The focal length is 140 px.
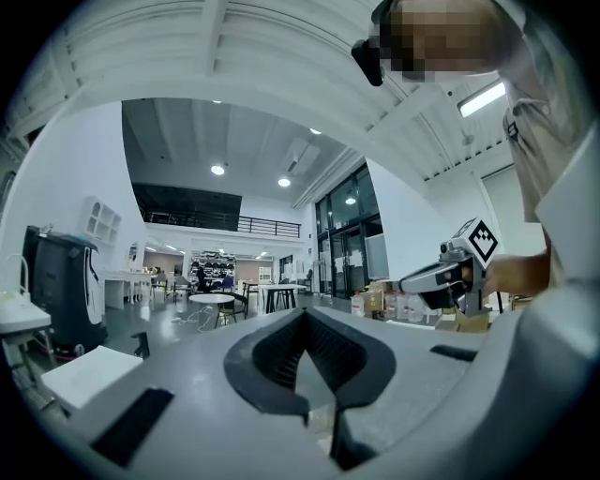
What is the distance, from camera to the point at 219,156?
548.3 centimetres

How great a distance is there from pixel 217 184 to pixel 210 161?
3.853ft

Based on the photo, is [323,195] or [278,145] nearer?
[278,145]

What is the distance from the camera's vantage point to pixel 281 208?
7.766m

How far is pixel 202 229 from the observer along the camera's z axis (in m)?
5.439

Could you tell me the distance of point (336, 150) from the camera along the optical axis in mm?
5233

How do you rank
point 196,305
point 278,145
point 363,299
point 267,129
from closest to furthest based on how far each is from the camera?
point 363,299 < point 196,305 < point 267,129 < point 278,145

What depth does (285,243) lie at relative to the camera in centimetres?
716.7

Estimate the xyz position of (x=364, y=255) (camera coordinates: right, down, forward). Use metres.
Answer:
(2.016, 0.604, 4.279)

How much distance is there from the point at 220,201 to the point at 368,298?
321.50 inches

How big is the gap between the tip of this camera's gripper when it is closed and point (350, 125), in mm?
1854

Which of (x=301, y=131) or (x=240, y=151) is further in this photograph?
(x=240, y=151)

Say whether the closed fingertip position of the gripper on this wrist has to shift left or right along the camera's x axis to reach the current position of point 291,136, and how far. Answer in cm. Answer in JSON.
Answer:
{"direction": "left", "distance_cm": 40.7}

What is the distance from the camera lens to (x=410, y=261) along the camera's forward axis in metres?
2.678

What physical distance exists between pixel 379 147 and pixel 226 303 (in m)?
2.976

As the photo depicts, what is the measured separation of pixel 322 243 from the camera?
6545 millimetres

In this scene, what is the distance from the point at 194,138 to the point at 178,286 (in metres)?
5.832

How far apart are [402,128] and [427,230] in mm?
2109

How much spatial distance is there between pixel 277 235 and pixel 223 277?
126.55 inches

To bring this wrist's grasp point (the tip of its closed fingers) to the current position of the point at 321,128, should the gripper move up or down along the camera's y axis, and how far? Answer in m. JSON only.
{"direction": "up", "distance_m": 1.205}

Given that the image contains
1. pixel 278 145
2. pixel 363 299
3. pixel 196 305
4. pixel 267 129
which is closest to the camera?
pixel 363 299

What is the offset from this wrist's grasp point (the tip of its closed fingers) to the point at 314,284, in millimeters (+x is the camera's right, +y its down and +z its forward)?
(590, 2126, 6081)

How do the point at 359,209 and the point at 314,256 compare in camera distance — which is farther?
the point at 314,256

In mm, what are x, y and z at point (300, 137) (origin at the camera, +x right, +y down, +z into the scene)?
(-35, -3879, 4826)

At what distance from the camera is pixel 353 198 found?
503.1 centimetres

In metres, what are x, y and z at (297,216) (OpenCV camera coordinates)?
(-0.215, -1.201, 8.109)

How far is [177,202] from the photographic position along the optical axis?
632.3cm
